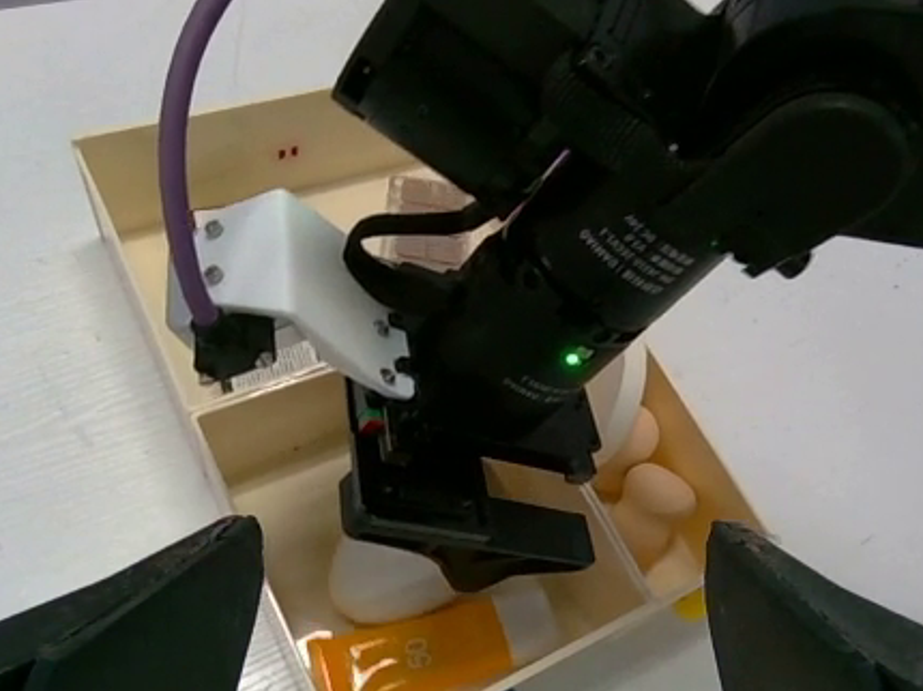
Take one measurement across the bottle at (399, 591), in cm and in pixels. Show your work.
True size ≈ 5.7 cm
Opposite edges: (331, 573), (445, 604)
Size in the image = sqrt((445 - 331)^2 + (604 - 573)^2) = 118 px
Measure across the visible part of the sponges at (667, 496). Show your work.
True size ≈ 3.8 cm
Opposite edges: (626, 476), (693, 510)
Size in the image = sqrt((693 - 626)^2 + (510 - 476)^2) = 75 px
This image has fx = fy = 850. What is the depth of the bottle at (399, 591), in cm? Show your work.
Depth = focal length * true size / size in the image = 850 * 5.7 / 118 = 41.1 cm
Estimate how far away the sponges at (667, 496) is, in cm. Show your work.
Depth = focal length * true size / size in the image = 850 * 3.8 / 75 = 43.1 cm
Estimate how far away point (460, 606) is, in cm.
40.5
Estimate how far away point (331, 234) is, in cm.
26.8
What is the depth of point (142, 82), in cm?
53.3
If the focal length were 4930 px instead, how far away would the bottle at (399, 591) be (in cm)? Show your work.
Depth = focal length * true size / size in the image = 4930 * 5.7 / 118 = 238.1 cm
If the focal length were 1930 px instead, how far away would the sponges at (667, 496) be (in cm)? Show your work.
Depth = focal length * true size / size in the image = 1930 * 3.8 / 75 = 97.8 cm
